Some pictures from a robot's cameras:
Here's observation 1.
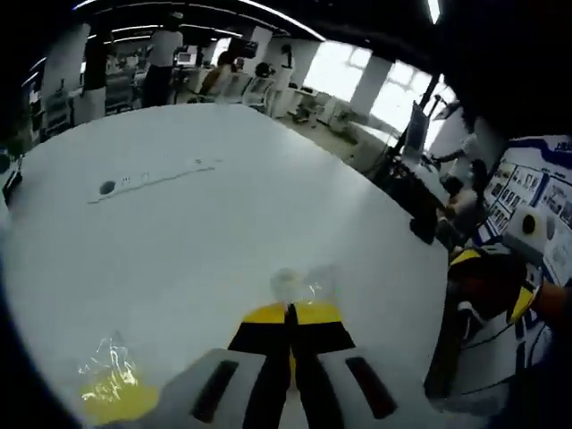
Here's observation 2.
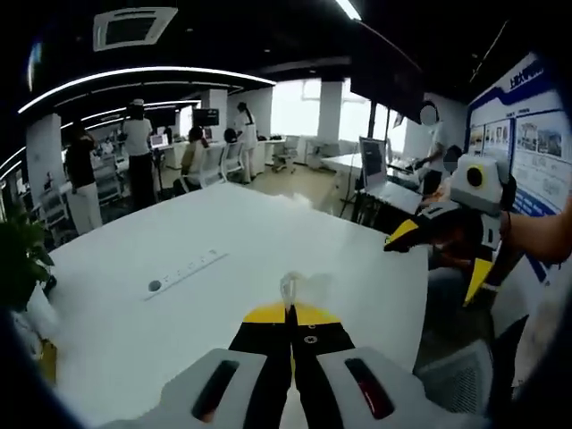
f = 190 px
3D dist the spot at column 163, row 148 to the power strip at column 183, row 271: 3.263m
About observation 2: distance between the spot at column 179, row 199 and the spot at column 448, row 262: 1.540m
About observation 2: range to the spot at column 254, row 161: 3.878m
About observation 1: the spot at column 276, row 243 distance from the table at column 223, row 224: 0.087m
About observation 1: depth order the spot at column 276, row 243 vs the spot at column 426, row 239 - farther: The spot at column 426, row 239
